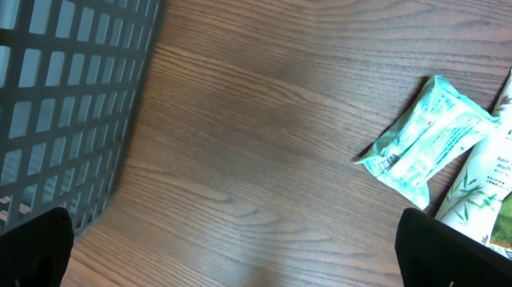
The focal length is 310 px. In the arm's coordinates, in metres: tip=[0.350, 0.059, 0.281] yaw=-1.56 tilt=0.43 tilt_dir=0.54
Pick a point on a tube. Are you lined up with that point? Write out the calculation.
Tube: at (497, 168)
Where the gripper would land: (281, 125)
Error right in the image: about 0.207 m
Error up in the image: about -0.028 m
Image right, in the arm's axes = (cos(yaw), sin(yaw)) = (cos(-1.56), sin(-1.56)) = (0.011, -1.000)
Image up, in the arm's axes = (-sin(yaw), cos(yaw)) = (1.000, 0.011)
Move = error right * image right + error up * image up = 0.207 * (0.011, -1.000) + (-0.028) * (1.000, 0.011) = (-0.026, -0.207) m
Target = tip + move = (0.350, 0.059) + (-0.026, -0.207) = (0.324, -0.148) m
Distance to move = sqrt((-0.026)^2 + (-0.207)^2) = 0.209 m
Lined up (within 0.02 m)? 0.209 >= 0.02, so no
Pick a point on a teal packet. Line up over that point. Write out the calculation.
Teal packet: at (443, 124)
Where the gripper would land: (281, 125)
Error right in the image: about 0.162 m
Error up in the image: about 0.012 m
Image right, in the arm's axes = (cos(yaw), sin(yaw)) = (cos(-1.56), sin(-1.56)) = (0.011, -1.000)
Image up, in the arm's axes = (-sin(yaw), cos(yaw)) = (1.000, 0.011)
Move = error right * image right + error up * image up = 0.162 * (0.011, -1.000) + 0.012 * (1.000, 0.011) = (0.014, -0.162) m
Target = tip + move = (0.350, 0.059) + (0.014, -0.162) = (0.364, -0.103) m
Distance to move = sqrt(0.014^2 + (-0.162)^2) = 0.163 m
Already lined up (within 0.02 m)? 0.163 >= 0.02, so no
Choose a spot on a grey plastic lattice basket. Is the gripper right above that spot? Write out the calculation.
Grey plastic lattice basket: at (29, 112)
Where the gripper would land: (281, 125)
Error right in the image: about -0.161 m
Error up in the image: about 0.025 m
Image right, in the arm's axes = (cos(yaw), sin(yaw)) = (cos(-1.56), sin(-1.56)) = (0.011, -1.000)
Image up, in the arm's axes = (-sin(yaw), cos(yaw)) = (1.000, 0.011)
Move = error right * image right + error up * image up = -0.161 * (0.011, -1.000) + 0.025 * (1.000, 0.011) = (0.023, 0.161) m
Target = tip + move = (0.350, 0.059) + (0.023, 0.161) = (0.373, 0.220) m
Distance to move = sqrt(0.023^2 + 0.161^2) = 0.163 m
Lined up (within 0.02 m)? 0.163 >= 0.02, so no
